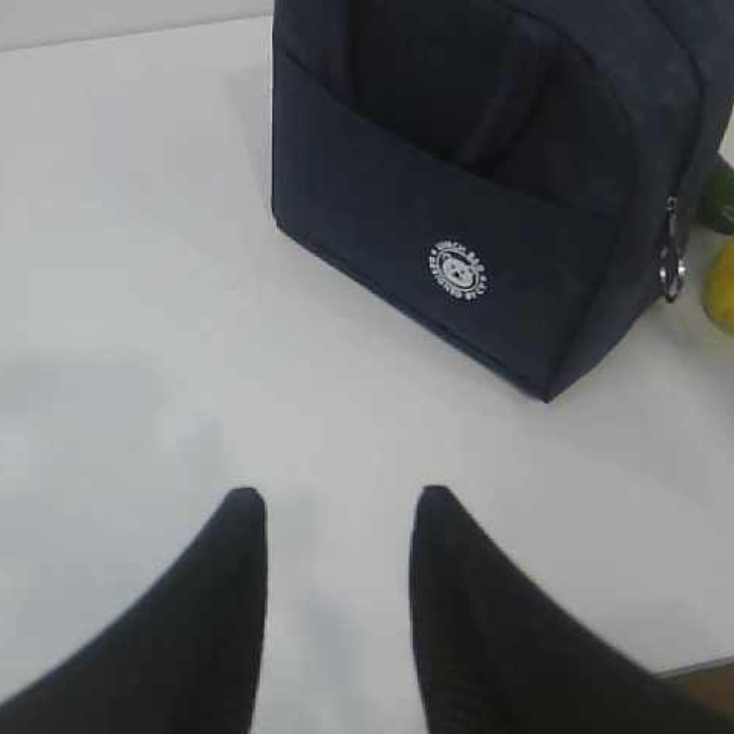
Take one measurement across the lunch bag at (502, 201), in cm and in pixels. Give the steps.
Physical span ≈ 23.9 cm
Edges: (271, 201), (698, 201)
Span in the image = 698 - 271 = 427 px
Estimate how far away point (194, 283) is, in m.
0.461
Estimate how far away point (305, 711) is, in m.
0.319
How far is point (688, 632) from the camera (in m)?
0.333
